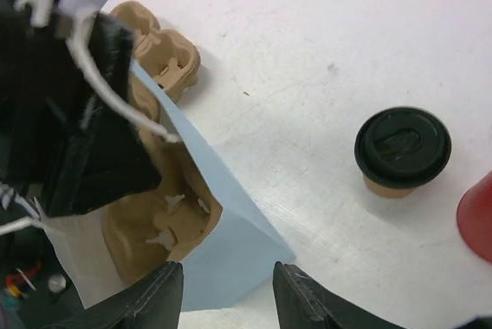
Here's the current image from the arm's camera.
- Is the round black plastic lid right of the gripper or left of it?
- Right.
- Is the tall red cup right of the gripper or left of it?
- Right.
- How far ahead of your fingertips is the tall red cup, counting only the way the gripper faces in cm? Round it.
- 12 cm.
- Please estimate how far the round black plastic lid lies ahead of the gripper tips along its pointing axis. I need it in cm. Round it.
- 18 cm.
